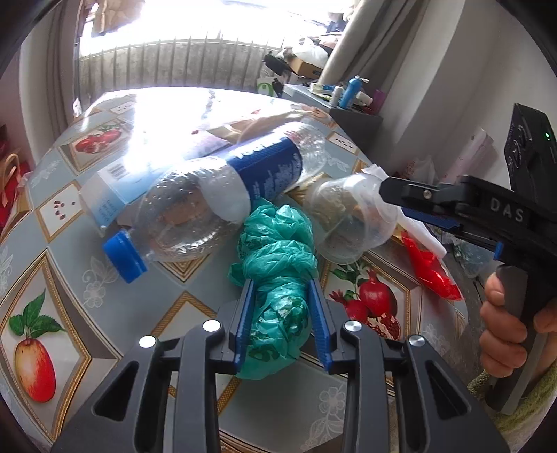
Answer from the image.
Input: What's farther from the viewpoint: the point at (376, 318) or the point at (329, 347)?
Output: the point at (376, 318)
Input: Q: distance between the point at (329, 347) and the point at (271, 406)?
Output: around 77 millimetres
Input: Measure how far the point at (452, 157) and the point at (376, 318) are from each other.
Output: around 1763 millimetres
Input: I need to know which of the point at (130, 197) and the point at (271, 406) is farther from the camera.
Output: the point at (130, 197)
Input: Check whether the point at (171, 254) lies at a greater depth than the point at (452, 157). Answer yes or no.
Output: no
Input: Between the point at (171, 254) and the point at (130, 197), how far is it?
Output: around 67 millimetres
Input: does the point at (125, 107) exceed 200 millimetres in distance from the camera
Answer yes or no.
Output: yes
